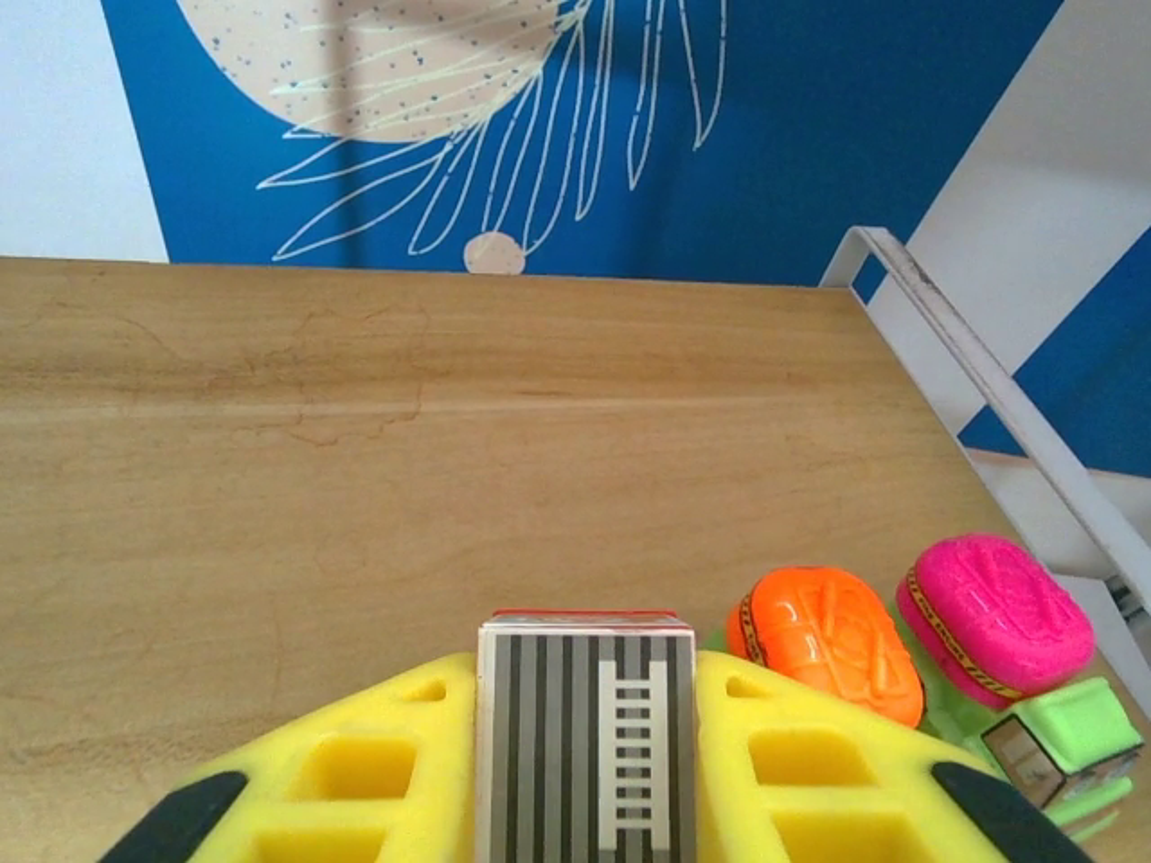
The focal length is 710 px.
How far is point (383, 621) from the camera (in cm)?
13.2
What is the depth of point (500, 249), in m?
0.407
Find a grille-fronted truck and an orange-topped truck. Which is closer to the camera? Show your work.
Grille-fronted truck: at (585, 774), depth ~ 8.2 cm
Orange-topped truck: at (824, 621), depth ~ 11.0 cm
Comparison: 8.2 < 11.0
Closer to the camera: grille-fronted truck
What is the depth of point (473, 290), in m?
0.202
